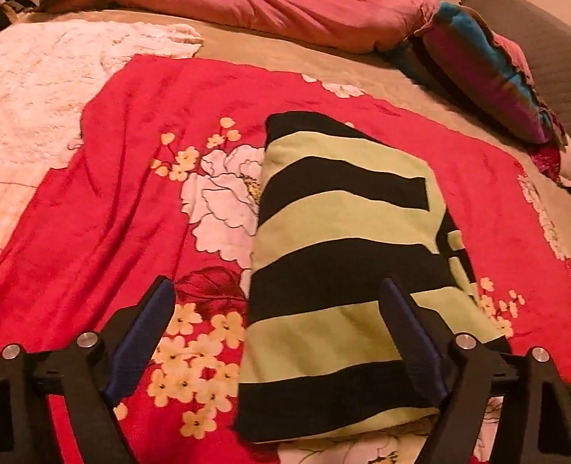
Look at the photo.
- Please tell me the depth of the point at (351, 298) as seen from the camera.
- 16.0 centimetres.
- Would you say the point at (145, 56) or the point at (187, 27) is farther from the camera?
- The point at (187, 27).
- Please give distance of the point at (351, 298) from the point at (242, 9).
- 70.1 centimetres.
- Is the camera closer to the point at (103, 169) than to the point at (242, 9)? (yes/no)
- Yes.
- The point at (461, 249) is how far from the camera?
- 27.2 centimetres.
